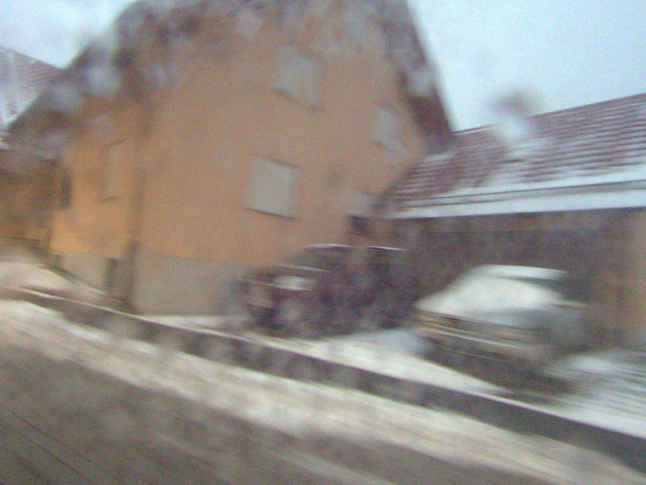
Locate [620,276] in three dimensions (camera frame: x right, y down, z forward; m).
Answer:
(5.89, 0.66, 8.25)

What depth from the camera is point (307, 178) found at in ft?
32.3

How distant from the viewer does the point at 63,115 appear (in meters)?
11.4

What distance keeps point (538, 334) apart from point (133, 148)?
25.4 feet

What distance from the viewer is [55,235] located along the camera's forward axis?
36.2ft

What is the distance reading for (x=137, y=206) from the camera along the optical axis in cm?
715

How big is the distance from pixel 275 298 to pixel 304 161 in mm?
4333

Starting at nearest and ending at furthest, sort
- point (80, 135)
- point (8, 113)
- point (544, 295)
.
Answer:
point (544, 295)
point (80, 135)
point (8, 113)

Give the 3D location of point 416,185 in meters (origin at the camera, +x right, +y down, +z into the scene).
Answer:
(2.80, -1.67, 12.33)

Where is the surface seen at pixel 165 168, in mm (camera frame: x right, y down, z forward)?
(-2858, -1277, 7073)

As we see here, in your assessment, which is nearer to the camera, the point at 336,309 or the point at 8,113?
the point at 336,309

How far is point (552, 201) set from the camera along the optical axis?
8.49 meters

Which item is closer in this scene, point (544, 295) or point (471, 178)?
point (544, 295)

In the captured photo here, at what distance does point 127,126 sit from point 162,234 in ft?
9.02

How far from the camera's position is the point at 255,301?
656 centimetres

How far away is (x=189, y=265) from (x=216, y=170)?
1903 mm

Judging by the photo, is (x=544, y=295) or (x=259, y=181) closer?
(x=544, y=295)

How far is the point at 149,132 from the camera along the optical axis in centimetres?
737

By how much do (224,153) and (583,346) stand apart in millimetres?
7713

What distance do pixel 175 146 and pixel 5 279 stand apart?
15.0ft

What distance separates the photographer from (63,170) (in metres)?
11.4

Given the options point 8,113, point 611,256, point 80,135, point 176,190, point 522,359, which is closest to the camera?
point 522,359

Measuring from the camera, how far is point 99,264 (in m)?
8.52
